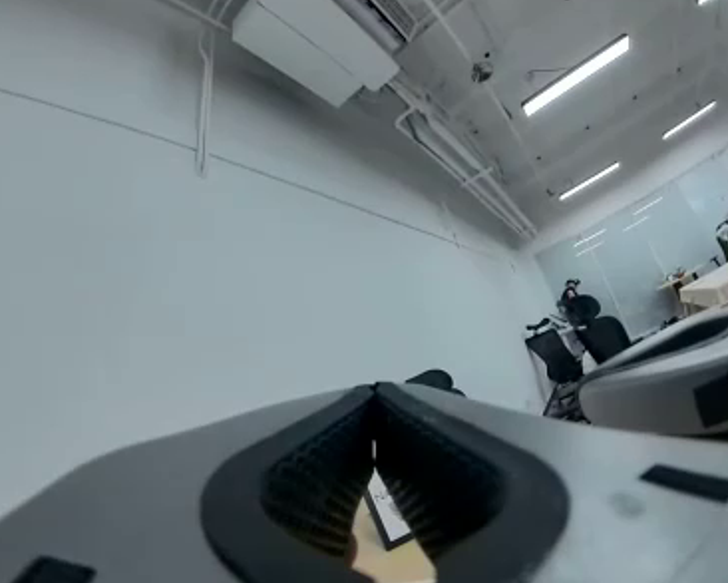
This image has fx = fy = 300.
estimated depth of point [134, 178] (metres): 0.77
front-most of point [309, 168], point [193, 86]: point [193, 86]
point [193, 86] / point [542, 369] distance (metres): 4.36
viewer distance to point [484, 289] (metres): 2.92
